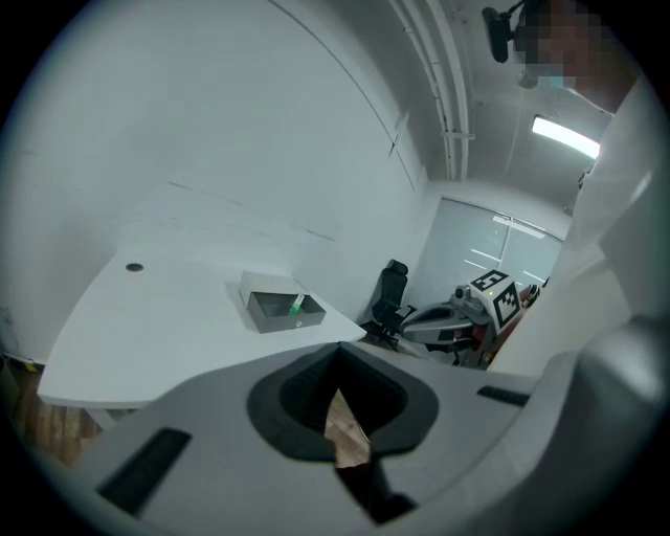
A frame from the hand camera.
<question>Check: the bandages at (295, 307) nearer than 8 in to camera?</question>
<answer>no</answer>
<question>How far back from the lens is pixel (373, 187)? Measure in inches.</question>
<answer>In camera coordinates, pixel (373, 187) has a depth of 49.6 in.</answer>
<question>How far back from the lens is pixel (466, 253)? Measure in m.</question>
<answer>Pixel (466, 253) lies at roughly 1.875 m from the camera.</answer>
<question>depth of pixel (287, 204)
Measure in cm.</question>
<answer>From the viewpoint of this photo, pixel (287, 204) is 78.3 cm away.</answer>
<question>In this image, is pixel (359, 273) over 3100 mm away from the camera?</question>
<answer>no</answer>
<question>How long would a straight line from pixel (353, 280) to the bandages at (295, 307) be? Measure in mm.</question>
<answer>The direct distance between pixel (353, 280) and the bandages at (295, 307) works out to 1165 mm.</answer>
